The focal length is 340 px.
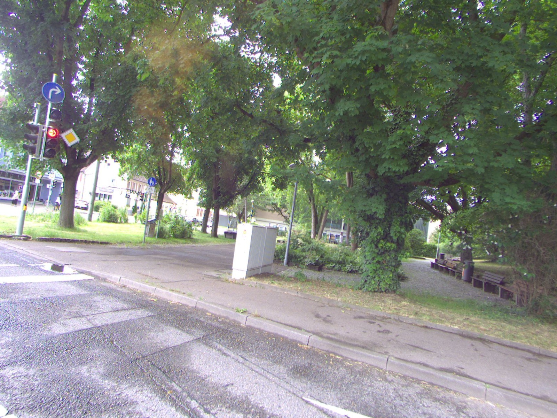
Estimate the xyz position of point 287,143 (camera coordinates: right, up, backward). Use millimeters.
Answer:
(238, 1810, -9945)

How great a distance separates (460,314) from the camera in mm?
7820

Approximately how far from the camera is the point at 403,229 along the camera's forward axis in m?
8.12

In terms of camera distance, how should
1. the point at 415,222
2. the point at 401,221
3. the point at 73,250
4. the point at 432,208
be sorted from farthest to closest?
the point at 432,208, the point at 73,250, the point at 415,222, the point at 401,221

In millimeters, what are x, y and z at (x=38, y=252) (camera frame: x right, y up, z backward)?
(-6147, -1077, -8579)

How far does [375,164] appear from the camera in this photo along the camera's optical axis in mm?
7162

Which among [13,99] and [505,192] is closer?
[505,192]

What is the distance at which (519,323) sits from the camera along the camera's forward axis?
24.1 feet

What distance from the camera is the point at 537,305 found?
7.97 meters

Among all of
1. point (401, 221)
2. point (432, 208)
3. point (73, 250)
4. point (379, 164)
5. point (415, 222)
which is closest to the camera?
point (379, 164)

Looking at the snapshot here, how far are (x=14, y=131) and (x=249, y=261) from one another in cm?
1199

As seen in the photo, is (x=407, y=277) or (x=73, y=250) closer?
(x=73, y=250)

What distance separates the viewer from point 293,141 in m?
8.18

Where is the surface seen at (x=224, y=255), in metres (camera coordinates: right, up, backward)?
(-2.41, -2.00, -15.14)

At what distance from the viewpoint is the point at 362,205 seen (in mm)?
7932

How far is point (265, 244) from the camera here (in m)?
9.45

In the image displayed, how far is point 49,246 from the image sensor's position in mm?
9856

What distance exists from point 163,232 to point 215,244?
3.59 metres

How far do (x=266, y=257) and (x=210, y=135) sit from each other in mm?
6073

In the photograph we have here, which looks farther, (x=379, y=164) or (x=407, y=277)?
(x=407, y=277)

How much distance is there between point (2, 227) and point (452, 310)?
14.5 metres

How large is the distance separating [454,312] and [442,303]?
0.87m

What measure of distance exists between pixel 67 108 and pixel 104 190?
158 ft
